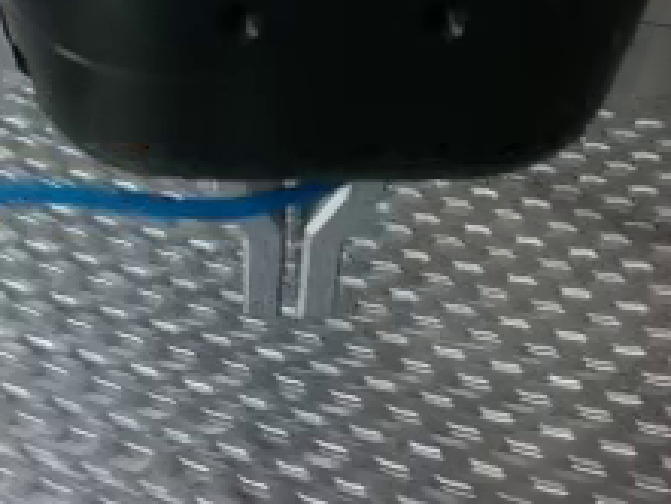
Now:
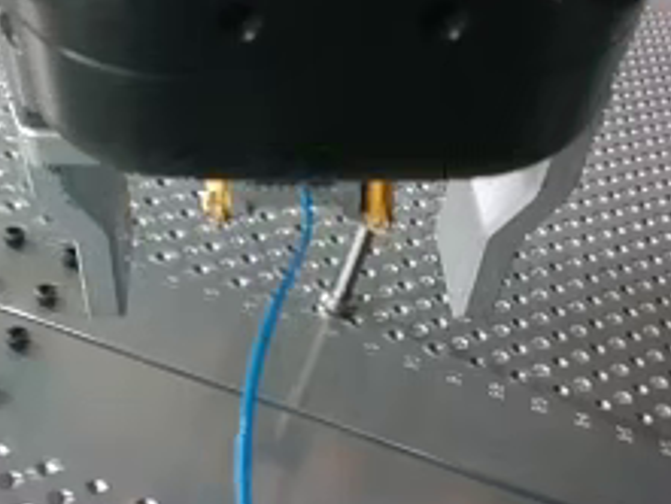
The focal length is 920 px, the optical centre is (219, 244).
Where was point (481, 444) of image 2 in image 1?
out of view
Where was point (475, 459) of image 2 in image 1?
out of view
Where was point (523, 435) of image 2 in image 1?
out of view
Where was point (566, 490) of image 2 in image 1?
out of view
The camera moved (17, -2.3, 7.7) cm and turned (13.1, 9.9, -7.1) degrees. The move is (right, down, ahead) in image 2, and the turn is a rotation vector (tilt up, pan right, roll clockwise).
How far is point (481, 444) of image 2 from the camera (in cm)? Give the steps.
In image 1: out of view, so can't triangulate
Depth by eye ≈ 40.3 cm
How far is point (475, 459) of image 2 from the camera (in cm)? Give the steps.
In image 1: out of view, so can't triangulate
Depth by eye ≈ 39.5 cm
